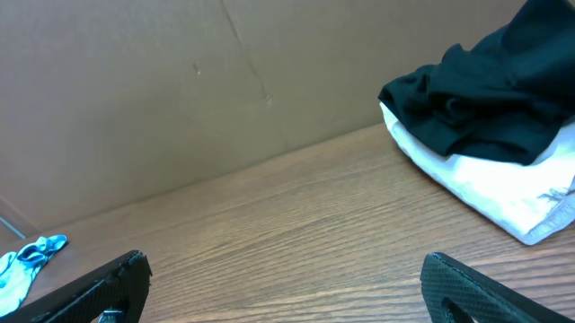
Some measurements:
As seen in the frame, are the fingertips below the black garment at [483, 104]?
yes
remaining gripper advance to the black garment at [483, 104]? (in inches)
8.3 in
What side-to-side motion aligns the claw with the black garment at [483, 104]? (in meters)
0.193 m to the right
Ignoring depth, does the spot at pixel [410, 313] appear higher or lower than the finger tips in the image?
lower
